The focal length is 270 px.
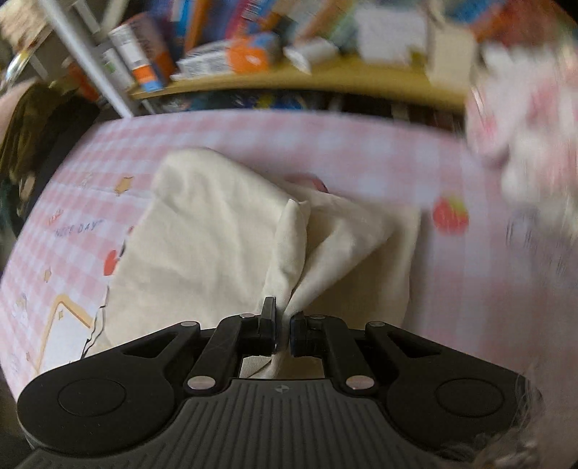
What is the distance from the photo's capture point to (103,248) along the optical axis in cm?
25.8

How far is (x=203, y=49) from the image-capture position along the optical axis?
295mm

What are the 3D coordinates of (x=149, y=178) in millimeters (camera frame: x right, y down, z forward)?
(-157, -73, 291)

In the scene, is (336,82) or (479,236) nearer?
(479,236)

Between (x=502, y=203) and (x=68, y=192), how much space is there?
0.586m

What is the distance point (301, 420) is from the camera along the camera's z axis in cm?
4.3

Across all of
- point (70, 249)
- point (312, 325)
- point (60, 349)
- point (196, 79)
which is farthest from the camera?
point (196, 79)

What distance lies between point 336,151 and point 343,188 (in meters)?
0.045

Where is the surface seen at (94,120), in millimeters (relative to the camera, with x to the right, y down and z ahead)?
(-434, -278, 476)

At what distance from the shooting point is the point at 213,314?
0.510 ft

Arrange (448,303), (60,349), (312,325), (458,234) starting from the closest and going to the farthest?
(312,325)
(448,303)
(458,234)
(60,349)

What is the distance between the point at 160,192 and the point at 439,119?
0.941ft

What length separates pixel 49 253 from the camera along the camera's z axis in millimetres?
291

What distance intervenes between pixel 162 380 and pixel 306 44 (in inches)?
12.88

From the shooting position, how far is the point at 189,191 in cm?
20.3

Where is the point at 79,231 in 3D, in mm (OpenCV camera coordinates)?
(-268, -11, 288)

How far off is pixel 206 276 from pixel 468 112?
271mm

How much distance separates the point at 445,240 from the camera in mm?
176

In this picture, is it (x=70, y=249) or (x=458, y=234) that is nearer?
(x=458, y=234)

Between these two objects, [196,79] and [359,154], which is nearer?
[359,154]

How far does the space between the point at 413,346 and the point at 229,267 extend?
0.119 m

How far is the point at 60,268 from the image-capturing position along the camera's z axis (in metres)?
0.267

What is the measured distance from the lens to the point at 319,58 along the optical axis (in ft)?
0.852
